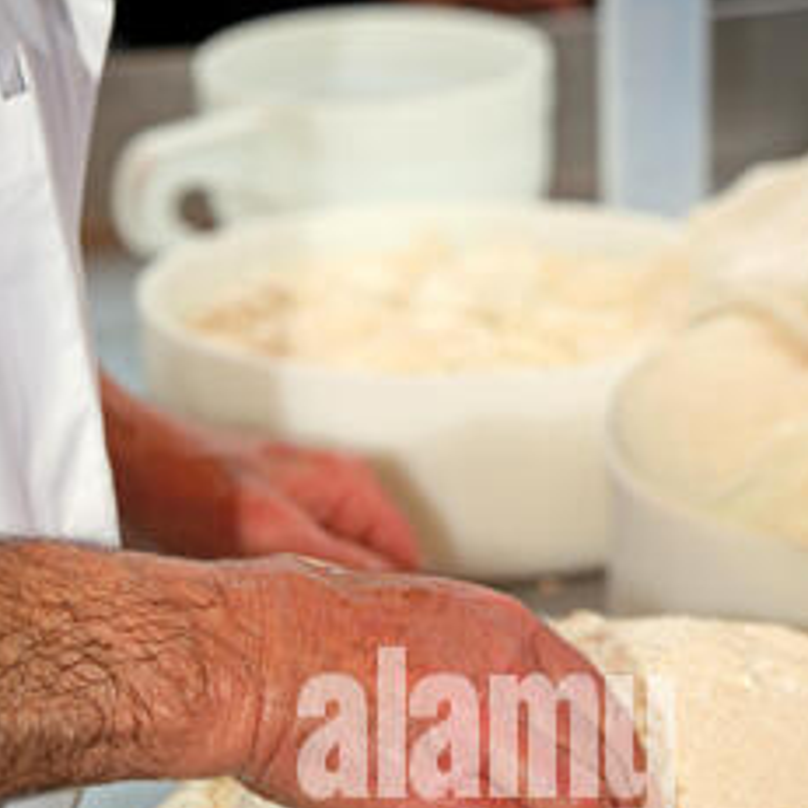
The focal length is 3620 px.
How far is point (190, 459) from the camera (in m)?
1.376
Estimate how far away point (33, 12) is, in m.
1.187
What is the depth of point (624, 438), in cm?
139.3
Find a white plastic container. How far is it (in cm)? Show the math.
Location: (414, 428)
Edge pixels: (148, 274), (603, 470)
Span in the image = √((603 - 148)² + (470 - 274)²) = 495 px
Real span ≈ 21.0 cm
Distance from the camera = focal length × real span / span in the image = 3620 × 21.0 / 495 = 153.6 cm
